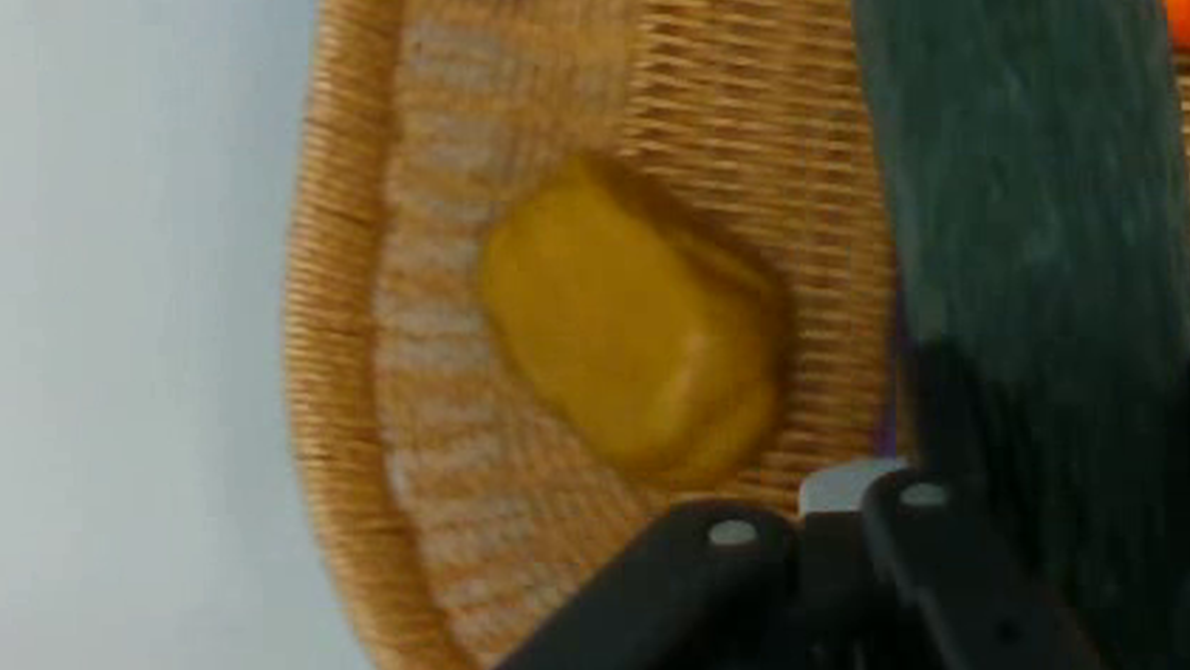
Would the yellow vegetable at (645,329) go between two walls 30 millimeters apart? Nope.
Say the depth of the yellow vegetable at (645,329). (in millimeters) 389
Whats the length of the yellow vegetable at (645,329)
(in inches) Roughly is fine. 3
